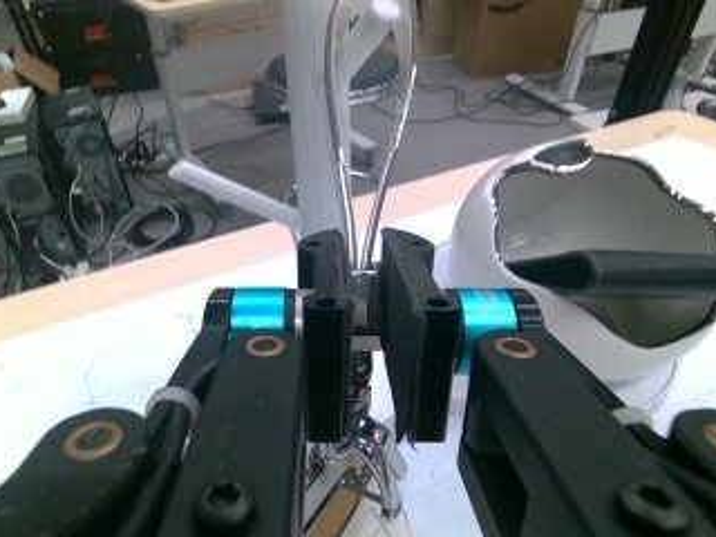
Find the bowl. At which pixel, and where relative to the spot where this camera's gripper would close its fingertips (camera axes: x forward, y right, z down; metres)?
(616, 325), offset (0.115, 0.116, 0.018)

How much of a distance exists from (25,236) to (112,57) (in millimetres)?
1365

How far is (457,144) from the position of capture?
1.973 metres

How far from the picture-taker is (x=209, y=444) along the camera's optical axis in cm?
5.4

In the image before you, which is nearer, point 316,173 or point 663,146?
point 316,173

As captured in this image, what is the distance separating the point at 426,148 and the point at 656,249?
171.4 cm

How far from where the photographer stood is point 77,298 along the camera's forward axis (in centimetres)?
35.2

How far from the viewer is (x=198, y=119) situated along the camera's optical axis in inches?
84.86

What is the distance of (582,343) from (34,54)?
2697 millimetres

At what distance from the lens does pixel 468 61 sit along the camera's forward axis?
2.481 m

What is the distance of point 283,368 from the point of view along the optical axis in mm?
68

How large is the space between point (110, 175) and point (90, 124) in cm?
16.7

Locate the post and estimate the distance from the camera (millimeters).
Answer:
(314, 110), 159 millimeters

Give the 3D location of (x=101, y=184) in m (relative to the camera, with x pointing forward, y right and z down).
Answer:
(1.462, -0.807, -0.264)

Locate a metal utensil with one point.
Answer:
[379,135]

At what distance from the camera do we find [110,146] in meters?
1.424

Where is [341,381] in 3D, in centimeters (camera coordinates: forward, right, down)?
(8.3, -0.3, 1.9)

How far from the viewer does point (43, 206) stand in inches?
48.67

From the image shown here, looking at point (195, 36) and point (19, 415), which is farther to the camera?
point (195, 36)

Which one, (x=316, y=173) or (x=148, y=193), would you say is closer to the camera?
(x=316, y=173)
